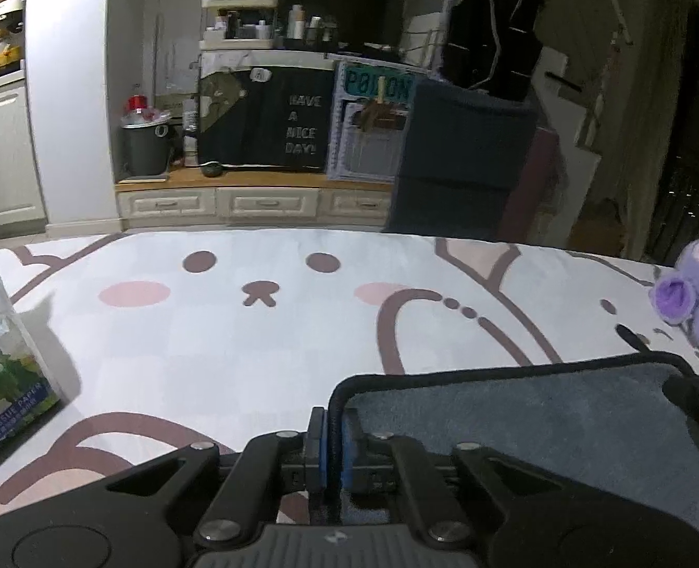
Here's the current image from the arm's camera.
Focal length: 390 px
Prompt: Give the 3D distance separating the point at (x=314, y=362) and the point at (x=595, y=244). I need it in cm. Digits only.
Response: 277

Prompt: checking depth order, the point at (x=308, y=222) or the point at (x=597, y=303) nearer the camera?
Response: point at (x=597, y=303)

Prompt: How far back from the lens is the point at (x=101, y=386)? I need it in cm. Digits only.
Response: 16

Prompt: the camera and the point at (x=314, y=362) less than 9cm apart?
Response: No

